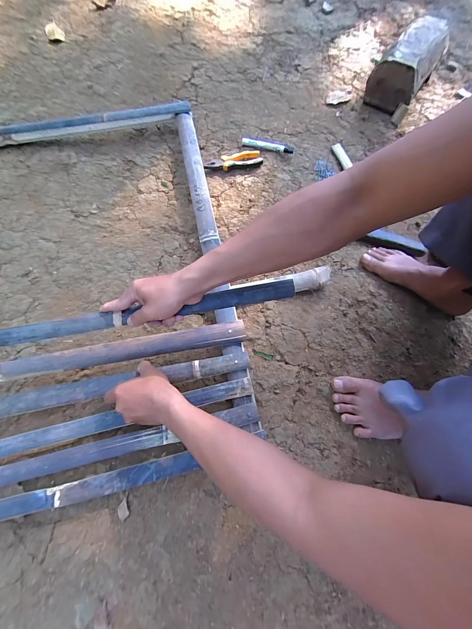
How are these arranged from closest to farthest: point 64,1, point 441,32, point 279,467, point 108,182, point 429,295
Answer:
point 279,467
point 429,295
point 108,182
point 441,32
point 64,1

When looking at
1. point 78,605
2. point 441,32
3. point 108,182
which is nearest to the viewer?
point 78,605

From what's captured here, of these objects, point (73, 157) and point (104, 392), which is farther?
point (73, 157)

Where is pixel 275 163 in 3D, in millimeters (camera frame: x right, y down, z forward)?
(106, -409, 721)

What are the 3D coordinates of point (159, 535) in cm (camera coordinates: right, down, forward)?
(-13.3, 38.5, 46.3)

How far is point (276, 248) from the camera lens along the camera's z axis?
1.119 ft

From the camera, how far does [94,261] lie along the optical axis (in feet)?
2.034

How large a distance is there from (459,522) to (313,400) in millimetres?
380

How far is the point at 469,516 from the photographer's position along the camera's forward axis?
0.521 ft

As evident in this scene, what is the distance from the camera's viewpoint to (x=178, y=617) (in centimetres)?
43.4

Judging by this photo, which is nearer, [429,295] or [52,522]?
[52,522]

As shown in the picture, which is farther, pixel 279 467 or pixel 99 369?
pixel 99 369

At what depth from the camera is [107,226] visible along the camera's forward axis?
65.4 centimetres

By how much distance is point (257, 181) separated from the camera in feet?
2.296

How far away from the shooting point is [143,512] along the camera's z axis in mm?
476

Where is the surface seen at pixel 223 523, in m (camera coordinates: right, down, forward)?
(-0.022, 0.370, 0.470)

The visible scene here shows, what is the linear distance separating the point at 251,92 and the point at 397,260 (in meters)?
0.682

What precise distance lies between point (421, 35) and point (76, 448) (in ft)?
4.378

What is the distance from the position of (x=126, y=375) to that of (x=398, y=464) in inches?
21.68

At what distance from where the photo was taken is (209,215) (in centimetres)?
61.2

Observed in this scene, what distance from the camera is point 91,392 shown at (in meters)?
0.490

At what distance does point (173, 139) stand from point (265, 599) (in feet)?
3.352

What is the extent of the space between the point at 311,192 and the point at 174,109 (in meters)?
0.613
